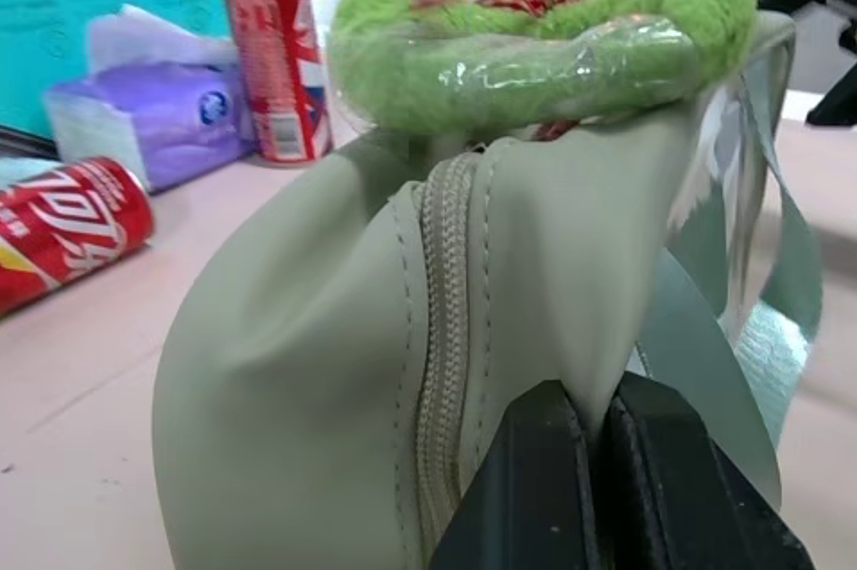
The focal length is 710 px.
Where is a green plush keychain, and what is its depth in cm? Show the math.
Location: (465, 65)
Opposite edges: (332, 61), (749, 35)
Size in pixels = sqrt((749 - 332)^2 + (61 - 35)^2) = 418 px
Actual size: about 7.3 cm
Distance from the camera = focal length * actual size / size in pixels = 710 * 7.3 / 418 = 12.4 cm
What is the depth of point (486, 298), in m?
0.104
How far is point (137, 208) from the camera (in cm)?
38.0
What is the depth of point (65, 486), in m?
0.260
